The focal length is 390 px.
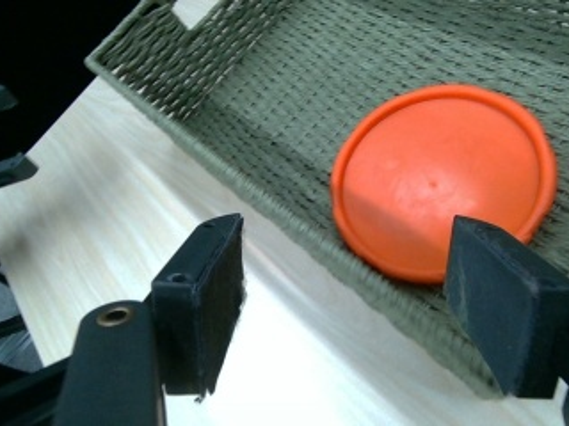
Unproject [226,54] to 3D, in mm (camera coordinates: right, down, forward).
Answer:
(-61, -170, 416)

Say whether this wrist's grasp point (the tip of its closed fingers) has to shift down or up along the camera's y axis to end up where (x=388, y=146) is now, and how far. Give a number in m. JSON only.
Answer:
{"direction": "up", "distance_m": 0.057}

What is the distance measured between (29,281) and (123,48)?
285 millimetres

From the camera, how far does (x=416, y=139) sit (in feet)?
0.915

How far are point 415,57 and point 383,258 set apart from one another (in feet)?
0.630

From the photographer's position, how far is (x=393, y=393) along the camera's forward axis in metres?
0.242

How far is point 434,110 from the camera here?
0.920ft

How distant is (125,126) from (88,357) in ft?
1.586

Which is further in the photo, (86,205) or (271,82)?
(86,205)

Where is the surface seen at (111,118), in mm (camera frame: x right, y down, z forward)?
(-225, -124, 517)

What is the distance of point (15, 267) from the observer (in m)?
0.475

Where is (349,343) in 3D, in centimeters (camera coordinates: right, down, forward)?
(4.6, 9.1, 26.7)

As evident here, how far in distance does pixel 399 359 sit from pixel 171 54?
0.336 metres

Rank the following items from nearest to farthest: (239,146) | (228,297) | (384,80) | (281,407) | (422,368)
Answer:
(228,297) → (422,368) → (281,407) → (384,80) → (239,146)

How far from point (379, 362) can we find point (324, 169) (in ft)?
0.524

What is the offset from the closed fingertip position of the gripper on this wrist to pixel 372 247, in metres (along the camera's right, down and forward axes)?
(0.046, 0.018, 0.154)

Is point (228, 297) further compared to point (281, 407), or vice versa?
point (281, 407)

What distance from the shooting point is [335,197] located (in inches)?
11.40

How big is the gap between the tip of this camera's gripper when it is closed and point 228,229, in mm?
35

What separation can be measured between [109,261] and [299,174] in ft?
0.726

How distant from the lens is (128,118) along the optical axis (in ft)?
1.638

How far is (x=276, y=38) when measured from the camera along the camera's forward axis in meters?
0.425

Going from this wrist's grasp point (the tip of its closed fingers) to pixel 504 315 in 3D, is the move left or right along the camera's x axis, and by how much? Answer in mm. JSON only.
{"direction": "right", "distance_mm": 28}

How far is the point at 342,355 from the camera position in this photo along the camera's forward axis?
26.5 cm

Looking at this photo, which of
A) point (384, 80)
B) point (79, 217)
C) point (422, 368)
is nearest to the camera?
point (422, 368)

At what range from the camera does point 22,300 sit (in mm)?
444
